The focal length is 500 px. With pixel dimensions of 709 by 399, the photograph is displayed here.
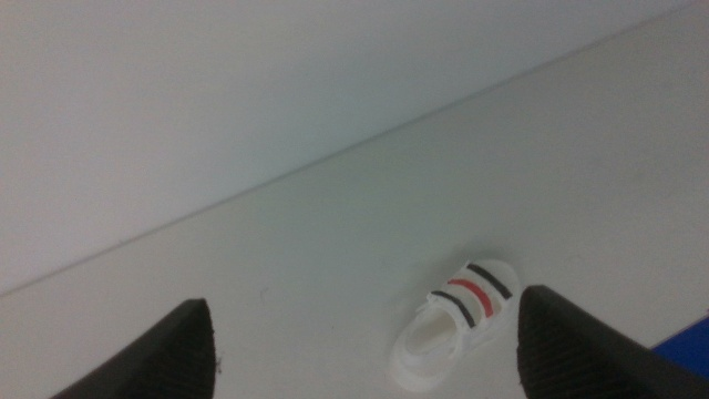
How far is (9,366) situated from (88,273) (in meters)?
0.103

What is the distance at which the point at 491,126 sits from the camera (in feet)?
1.844

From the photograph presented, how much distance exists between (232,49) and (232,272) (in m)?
0.205

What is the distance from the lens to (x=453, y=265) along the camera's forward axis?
0.464m

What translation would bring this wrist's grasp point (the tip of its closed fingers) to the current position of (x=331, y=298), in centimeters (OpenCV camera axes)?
(-2.4, 5.7, 33.0)

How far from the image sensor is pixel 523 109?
1.873 feet

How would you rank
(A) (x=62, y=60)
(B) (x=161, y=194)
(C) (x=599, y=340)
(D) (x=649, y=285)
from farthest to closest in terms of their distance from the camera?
1. (B) (x=161, y=194)
2. (D) (x=649, y=285)
3. (A) (x=62, y=60)
4. (C) (x=599, y=340)

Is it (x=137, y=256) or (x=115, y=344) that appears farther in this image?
(x=137, y=256)

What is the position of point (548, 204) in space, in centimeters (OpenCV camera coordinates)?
(18.8, 0.5, 48.6)

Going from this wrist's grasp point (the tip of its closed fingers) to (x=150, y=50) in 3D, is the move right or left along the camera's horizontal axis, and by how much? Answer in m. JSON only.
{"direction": "left", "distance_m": 0.157}

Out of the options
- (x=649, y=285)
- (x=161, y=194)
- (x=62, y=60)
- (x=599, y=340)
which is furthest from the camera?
(x=161, y=194)

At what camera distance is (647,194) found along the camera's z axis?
475 mm

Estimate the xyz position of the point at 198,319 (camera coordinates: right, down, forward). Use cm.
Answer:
(-3.2, 2.5, 10.5)

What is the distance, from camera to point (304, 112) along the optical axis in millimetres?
493

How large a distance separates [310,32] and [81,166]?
225 mm

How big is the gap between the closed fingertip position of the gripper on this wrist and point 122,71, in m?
0.341

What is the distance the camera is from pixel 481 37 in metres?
0.530

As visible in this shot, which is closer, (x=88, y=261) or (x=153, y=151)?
(x=153, y=151)

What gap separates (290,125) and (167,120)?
118 mm

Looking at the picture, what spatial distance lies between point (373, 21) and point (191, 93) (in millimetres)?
173

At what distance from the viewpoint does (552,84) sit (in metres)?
0.588

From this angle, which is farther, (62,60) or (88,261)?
(88,261)

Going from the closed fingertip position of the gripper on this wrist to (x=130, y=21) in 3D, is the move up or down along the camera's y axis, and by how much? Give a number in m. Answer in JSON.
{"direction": "up", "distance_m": 0.157}

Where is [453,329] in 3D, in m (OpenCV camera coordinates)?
(0.076, 0.099, 0.383)

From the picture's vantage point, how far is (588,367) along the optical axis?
89 millimetres

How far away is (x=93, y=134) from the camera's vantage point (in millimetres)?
408

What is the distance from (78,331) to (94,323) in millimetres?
16
